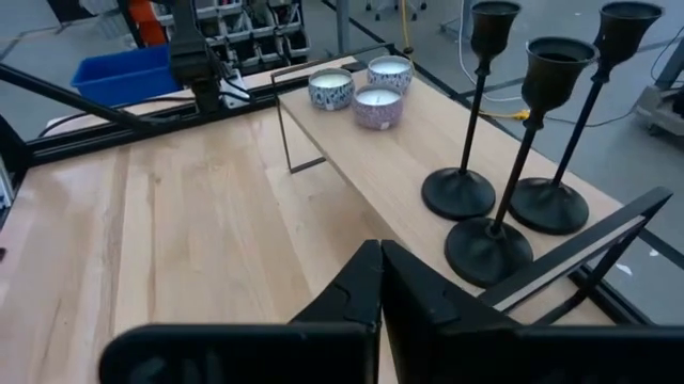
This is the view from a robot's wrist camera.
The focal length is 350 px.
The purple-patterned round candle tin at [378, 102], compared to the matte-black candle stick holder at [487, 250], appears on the left side in the image.
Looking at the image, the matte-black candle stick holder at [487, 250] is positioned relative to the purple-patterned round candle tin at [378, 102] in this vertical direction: down.
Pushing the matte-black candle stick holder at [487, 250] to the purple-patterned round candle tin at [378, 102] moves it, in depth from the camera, farther
